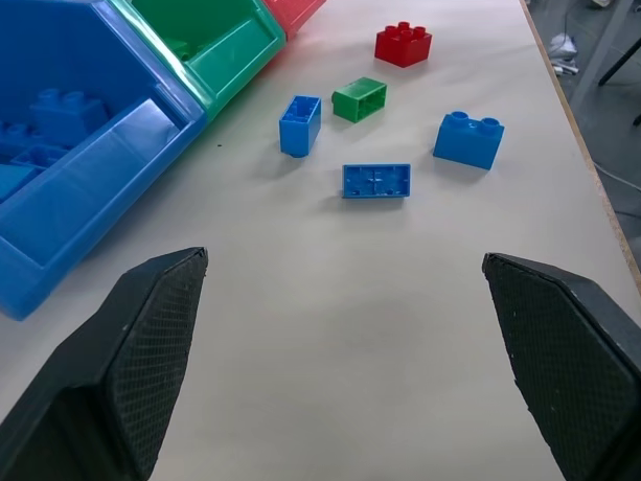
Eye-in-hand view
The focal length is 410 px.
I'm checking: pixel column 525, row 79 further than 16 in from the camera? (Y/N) N
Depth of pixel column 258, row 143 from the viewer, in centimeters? 25.0 cm
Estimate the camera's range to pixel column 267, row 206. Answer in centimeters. 20.8 cm
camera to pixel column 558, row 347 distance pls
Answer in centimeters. 7.3 cm
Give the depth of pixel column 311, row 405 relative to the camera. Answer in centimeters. 13.2 cm
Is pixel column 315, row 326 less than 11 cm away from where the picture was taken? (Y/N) N
